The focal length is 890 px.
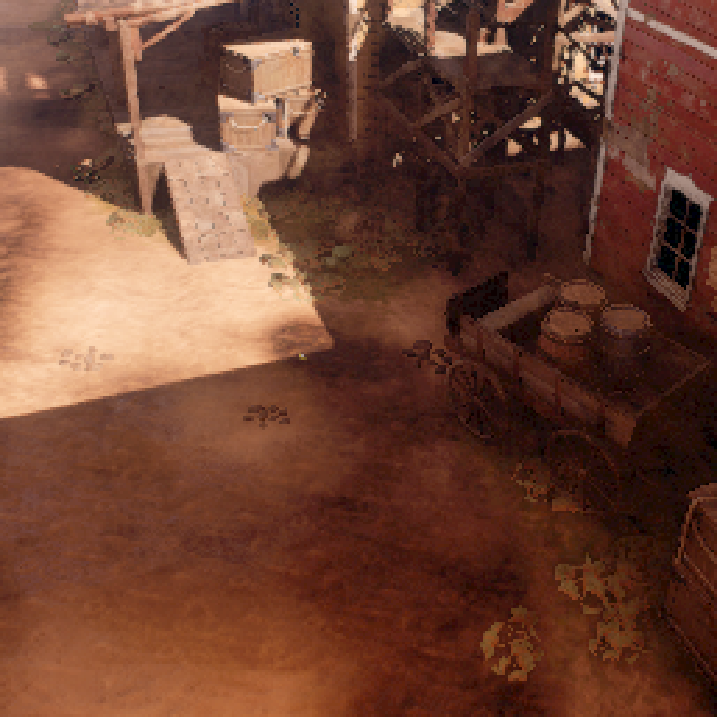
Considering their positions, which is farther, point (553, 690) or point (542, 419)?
point (542, 419)

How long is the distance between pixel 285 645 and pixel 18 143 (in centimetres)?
1371

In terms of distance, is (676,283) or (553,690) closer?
(553,690)

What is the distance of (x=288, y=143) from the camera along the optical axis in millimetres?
17226

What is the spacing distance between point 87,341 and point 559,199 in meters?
9.11

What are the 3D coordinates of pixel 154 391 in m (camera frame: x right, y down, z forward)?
(-2.59, 0.35, 12.87)

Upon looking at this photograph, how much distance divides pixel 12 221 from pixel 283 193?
459 cm

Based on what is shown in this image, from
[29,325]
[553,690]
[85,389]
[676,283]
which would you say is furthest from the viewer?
[29,325]

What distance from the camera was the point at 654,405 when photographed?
9807 mm

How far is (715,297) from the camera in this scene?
34.7ft

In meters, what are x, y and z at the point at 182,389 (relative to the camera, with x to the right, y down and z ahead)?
(-2.24, 0.32, 12.91)

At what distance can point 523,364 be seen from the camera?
10.7 meters

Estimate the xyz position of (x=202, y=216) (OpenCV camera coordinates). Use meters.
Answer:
(-2.57, -2.56, 16.02)

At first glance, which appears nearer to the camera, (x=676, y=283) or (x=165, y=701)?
(x=165, y=701)

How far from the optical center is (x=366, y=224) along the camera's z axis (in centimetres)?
1587

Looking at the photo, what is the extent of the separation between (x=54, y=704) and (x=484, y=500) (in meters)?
4.77

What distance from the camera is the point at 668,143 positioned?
10.8 m

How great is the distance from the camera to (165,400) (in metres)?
12.7

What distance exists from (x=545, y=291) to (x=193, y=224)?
678cm

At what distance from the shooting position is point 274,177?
17.3m

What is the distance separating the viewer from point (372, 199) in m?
17.4

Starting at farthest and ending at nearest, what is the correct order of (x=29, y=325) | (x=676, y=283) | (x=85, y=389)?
(x=29, y=325)
(x=85, y=389)
(x=676, y=283)

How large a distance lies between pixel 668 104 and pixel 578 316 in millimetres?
3002
